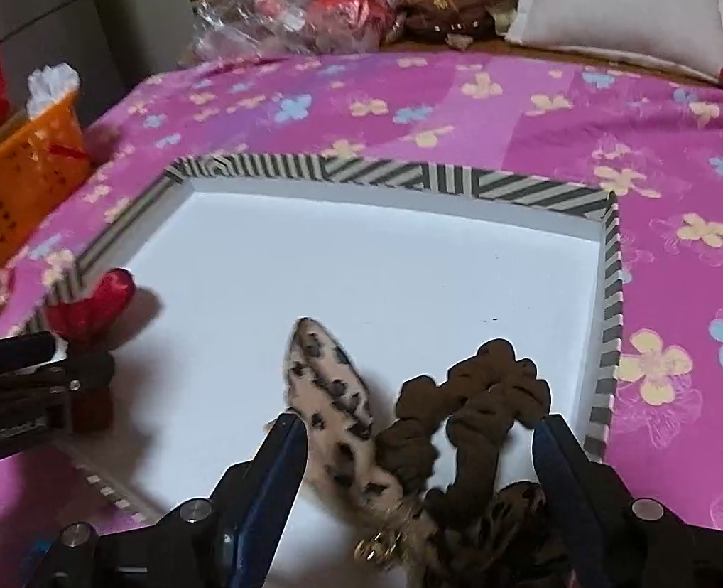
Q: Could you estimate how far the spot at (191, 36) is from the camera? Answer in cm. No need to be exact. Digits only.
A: 122
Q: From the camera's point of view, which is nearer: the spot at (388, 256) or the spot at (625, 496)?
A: spot at (625, 496)
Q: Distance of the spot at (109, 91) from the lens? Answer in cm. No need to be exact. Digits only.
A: 112
